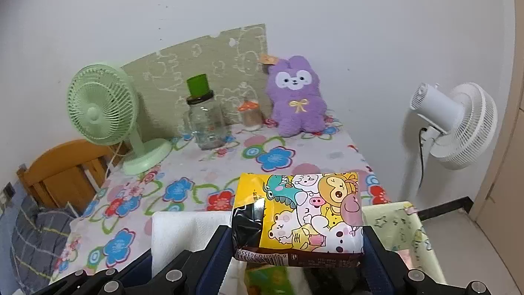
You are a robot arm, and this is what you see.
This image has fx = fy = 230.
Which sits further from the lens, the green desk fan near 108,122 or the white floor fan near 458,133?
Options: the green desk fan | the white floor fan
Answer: the white floor fan
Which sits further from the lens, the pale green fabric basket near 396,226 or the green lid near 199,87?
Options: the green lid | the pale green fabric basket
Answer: the green lid
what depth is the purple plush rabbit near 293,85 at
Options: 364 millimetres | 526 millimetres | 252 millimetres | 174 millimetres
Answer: 526 millimetres
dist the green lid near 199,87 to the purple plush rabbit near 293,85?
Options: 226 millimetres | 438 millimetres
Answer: 226 millimetres
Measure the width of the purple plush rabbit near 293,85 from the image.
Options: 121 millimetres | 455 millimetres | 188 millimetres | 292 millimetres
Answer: 121 millimetres
